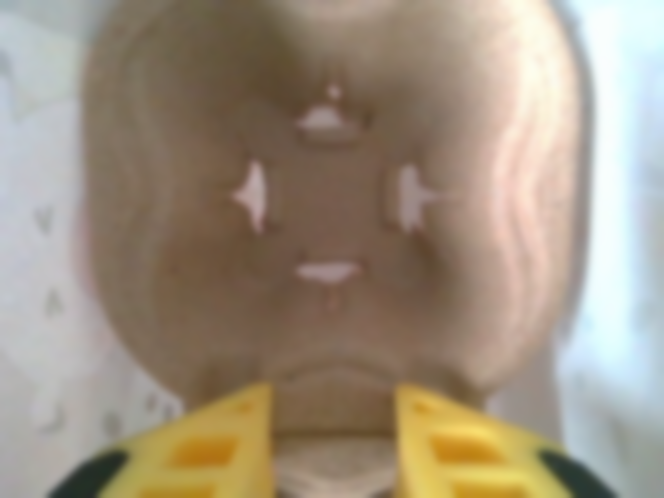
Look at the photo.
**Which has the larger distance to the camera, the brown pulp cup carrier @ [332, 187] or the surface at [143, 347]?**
the brown pulp cup carrier @ [332, 187]

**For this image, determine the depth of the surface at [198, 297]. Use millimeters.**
roughly 100 millimetres

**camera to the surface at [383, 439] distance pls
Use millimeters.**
roughly 90 millimetres

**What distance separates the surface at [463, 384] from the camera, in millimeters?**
roughly 94 millimetres

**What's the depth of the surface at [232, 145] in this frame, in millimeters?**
roughly 104 millimetres

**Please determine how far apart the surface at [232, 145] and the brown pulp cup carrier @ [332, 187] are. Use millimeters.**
roughly 29 millimetres

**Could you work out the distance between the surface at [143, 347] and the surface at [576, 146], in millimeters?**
roughly 102 millimetres

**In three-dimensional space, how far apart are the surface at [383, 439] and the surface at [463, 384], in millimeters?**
roughly 22 millimetres

